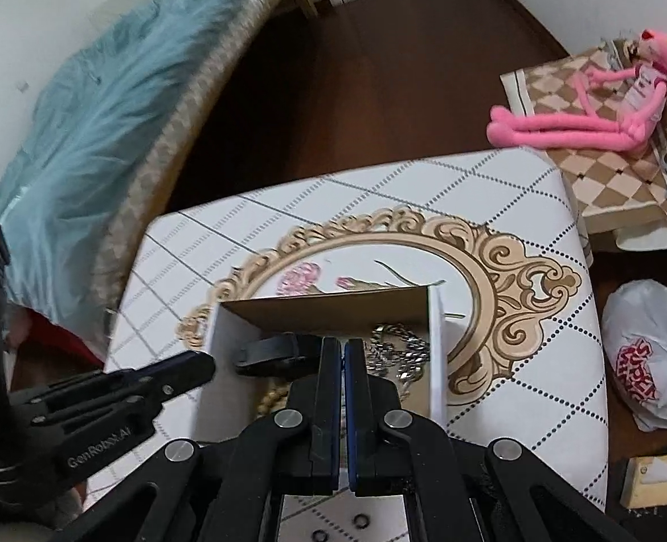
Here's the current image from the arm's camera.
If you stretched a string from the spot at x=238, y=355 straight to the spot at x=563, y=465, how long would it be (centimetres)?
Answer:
I get 26.6 cm.
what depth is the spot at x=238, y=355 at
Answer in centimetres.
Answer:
Around 26.9 cm.
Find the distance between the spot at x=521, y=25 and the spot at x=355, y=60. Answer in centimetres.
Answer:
About 77.4 cm apart.
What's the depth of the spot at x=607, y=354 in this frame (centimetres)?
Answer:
The depth is 46.8 cm.
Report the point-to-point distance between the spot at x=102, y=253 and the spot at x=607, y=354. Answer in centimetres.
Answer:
About 93.3 cm.
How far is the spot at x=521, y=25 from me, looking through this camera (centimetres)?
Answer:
The spot at x=521, y=25 sits about 108.2 cm away.
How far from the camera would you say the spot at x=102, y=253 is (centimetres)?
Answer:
I'd say 55.3 cm.
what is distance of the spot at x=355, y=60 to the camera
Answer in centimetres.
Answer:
Close to 133.4 cm.
